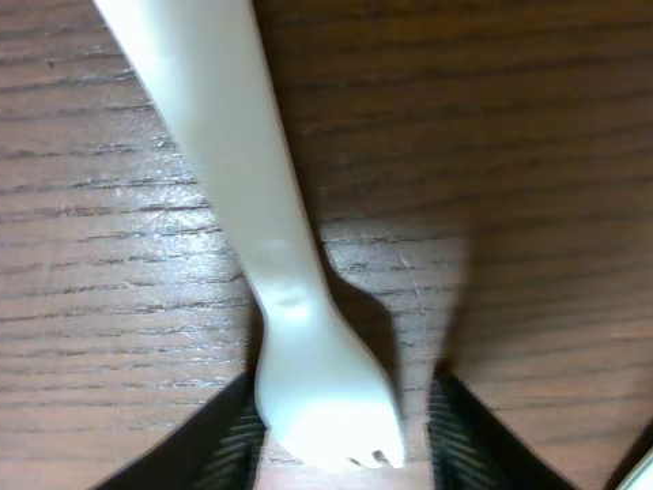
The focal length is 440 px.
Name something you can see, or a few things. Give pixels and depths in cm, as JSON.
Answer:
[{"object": "white fork", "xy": [255, 233], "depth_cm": 7.3}]

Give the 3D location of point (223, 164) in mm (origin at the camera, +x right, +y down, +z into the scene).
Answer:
(-15, -12, 67)

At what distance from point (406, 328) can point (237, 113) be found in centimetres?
5.1

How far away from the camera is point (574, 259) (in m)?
0.075

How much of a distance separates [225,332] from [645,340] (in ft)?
0.275

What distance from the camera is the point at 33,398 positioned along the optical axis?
10.5 cm

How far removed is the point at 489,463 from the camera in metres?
0.061

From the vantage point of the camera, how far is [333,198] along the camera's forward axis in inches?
2.81

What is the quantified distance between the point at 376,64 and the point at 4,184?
6.3cm

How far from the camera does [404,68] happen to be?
0.196 ft

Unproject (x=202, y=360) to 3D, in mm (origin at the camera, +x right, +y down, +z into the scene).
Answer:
(-26, 24, 95)

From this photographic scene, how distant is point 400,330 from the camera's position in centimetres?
8.6

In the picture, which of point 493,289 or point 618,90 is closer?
point 618,90

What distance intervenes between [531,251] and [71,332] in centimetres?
9.1

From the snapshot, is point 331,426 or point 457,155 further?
point 331,426

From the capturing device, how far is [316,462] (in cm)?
10.0

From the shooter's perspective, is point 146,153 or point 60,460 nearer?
point 146,153

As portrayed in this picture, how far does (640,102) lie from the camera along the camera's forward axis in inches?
2.36
